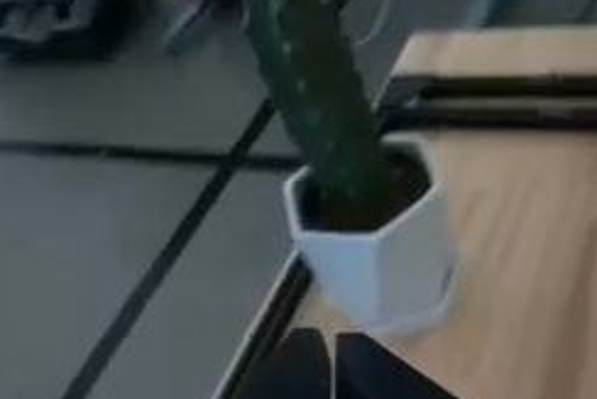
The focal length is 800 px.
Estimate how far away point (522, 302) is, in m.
0.706
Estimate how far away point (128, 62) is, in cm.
330.9
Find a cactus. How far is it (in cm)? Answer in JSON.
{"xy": [343, 170], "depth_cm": 62.6}
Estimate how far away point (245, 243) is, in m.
2.271
